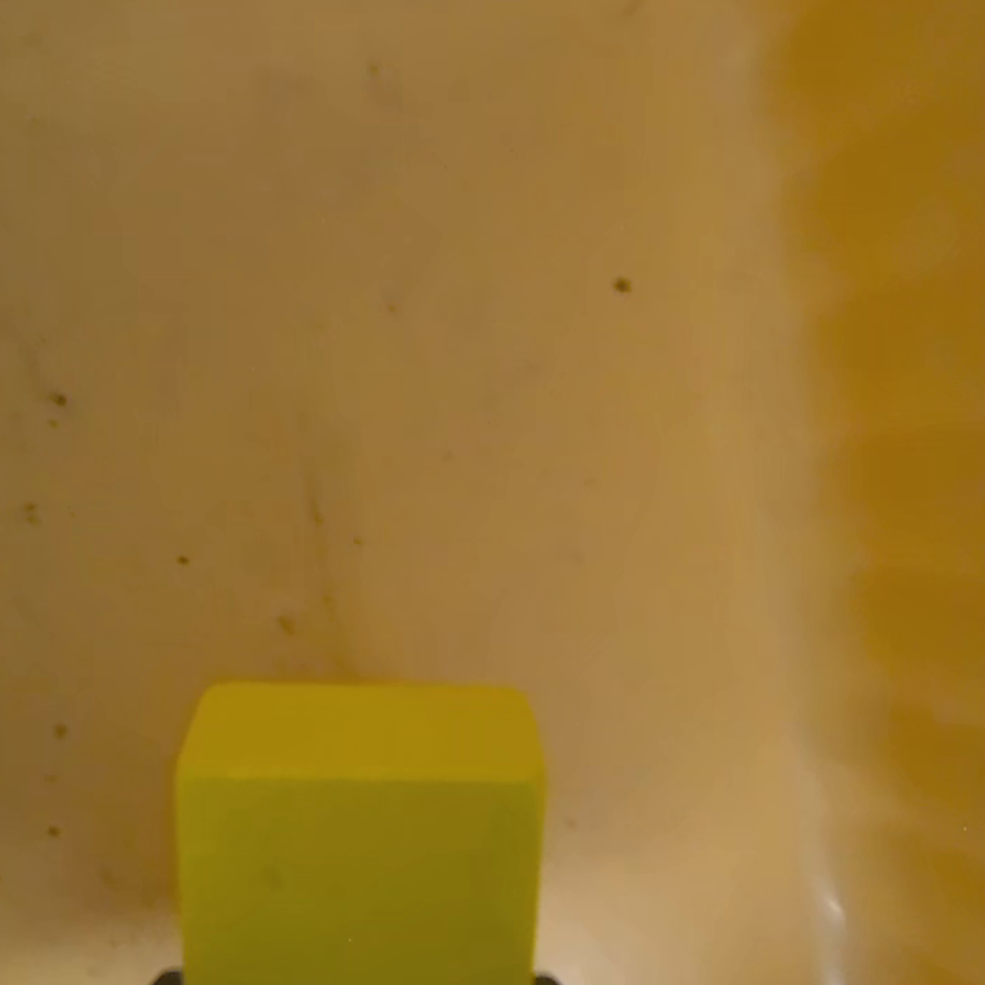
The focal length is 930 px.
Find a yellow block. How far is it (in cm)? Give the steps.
Position in the image: (352, 799)
Edge pixels: (185, 978), (529, 978)
Size in the image = 529 - 185 = 344 px
Actual size ≈ 2.8 cm
Depth = focal length · actual size / size in the image = 930 · 2.8 / 344 = 7.6 cm
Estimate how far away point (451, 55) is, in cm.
10.2
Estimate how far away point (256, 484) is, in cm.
10.5
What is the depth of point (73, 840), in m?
0.107
